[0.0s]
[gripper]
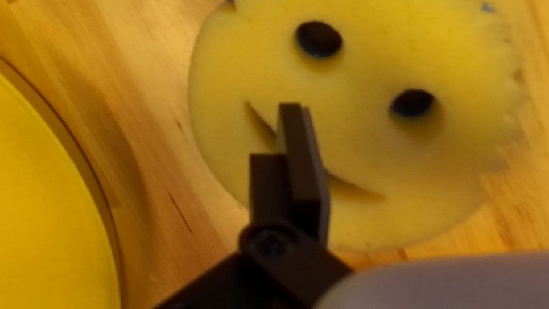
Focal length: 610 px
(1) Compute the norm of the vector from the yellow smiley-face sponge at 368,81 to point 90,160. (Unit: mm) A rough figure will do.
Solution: 130
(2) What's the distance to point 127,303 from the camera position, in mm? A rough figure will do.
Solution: 284
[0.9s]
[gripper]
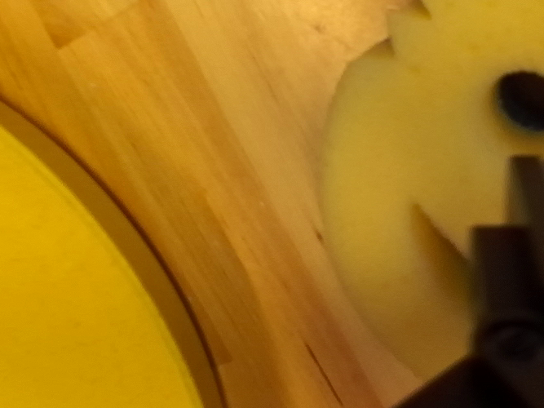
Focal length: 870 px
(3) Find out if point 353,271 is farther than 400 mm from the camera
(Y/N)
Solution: N
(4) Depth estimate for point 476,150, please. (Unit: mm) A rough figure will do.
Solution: 161
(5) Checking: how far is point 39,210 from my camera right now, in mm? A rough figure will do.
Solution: 250
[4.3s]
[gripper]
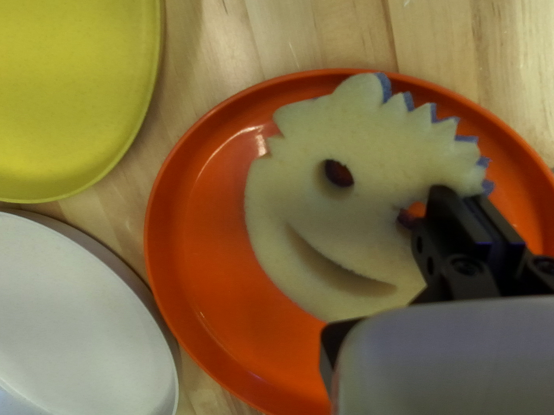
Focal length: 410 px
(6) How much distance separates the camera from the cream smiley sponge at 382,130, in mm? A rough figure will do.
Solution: 147
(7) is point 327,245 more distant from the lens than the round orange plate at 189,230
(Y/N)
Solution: N
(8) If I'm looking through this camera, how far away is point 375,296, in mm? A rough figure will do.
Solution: 173
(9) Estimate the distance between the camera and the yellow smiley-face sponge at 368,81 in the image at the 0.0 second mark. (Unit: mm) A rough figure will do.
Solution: 183
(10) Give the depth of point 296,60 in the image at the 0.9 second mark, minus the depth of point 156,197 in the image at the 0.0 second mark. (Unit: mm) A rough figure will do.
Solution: -51
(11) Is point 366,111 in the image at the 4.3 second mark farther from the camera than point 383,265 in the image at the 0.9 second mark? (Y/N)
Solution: N
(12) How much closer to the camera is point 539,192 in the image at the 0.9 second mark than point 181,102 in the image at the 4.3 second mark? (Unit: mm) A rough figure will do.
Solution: 111
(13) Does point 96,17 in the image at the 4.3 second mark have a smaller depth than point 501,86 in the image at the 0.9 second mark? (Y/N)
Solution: N
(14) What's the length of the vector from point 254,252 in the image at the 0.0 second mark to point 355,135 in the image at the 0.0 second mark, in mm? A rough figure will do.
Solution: 96
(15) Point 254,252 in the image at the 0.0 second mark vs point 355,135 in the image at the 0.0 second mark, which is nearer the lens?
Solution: point 254,252 in the image at the 0.0 second mark
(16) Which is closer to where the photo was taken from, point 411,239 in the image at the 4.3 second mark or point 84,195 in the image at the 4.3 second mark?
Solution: point 411,239 in the image at the 4.3 second mark
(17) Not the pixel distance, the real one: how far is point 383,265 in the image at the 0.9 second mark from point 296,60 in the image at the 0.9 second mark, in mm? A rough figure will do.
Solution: 56
